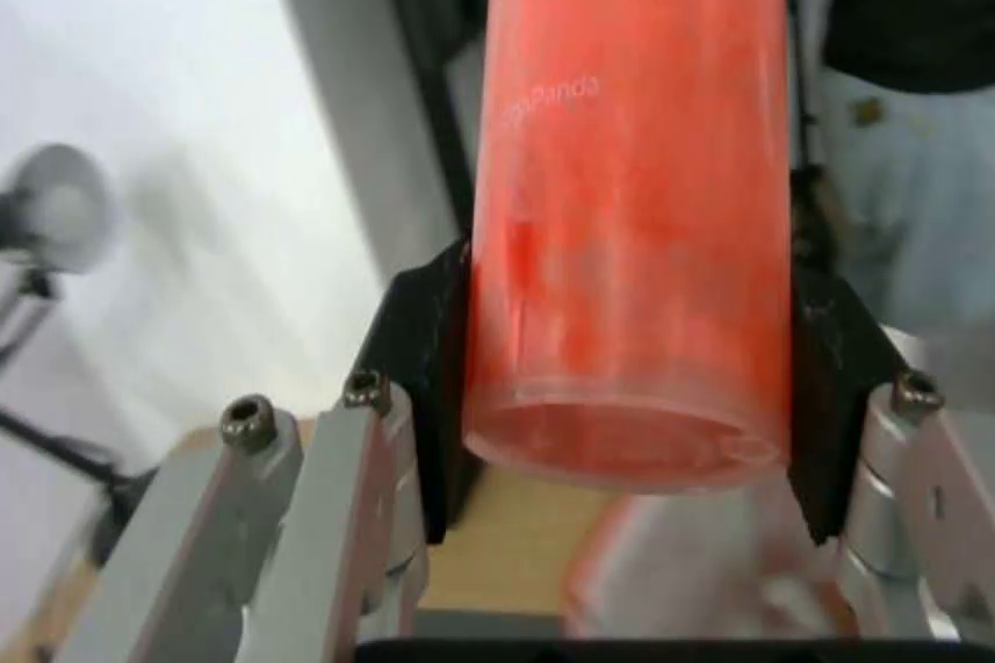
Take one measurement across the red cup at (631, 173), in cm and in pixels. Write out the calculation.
Real span ≈ 5.8 cm
Edge pixels: (478, 173), (787, 173)
Apparent span = 787 − 478 = 309 px
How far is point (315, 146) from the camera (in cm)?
72.9
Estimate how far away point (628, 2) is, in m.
0.10
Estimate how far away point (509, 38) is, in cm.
10.6
